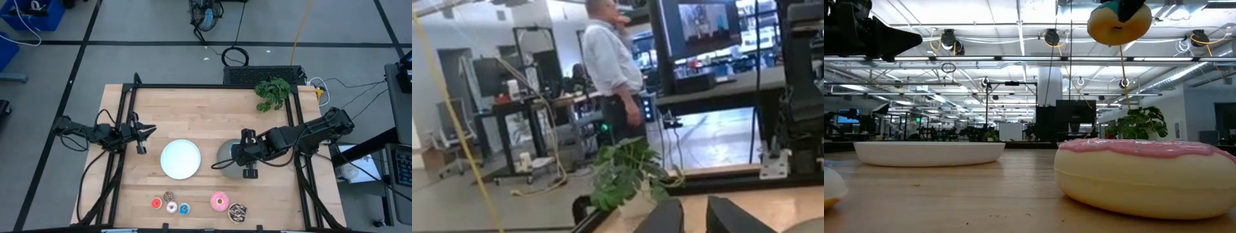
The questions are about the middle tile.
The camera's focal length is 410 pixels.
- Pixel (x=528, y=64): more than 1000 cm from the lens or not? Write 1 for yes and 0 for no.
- 0
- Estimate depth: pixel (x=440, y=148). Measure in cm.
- Approximately 534.7 cm.
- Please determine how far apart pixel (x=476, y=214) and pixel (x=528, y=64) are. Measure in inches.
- Approximately 73.6 in.
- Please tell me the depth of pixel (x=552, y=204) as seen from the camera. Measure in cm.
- Approximately 333.9 cm.
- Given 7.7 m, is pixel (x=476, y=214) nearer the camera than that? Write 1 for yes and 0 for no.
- 1
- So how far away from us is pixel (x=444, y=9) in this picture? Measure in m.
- Approximately 5.037 m.
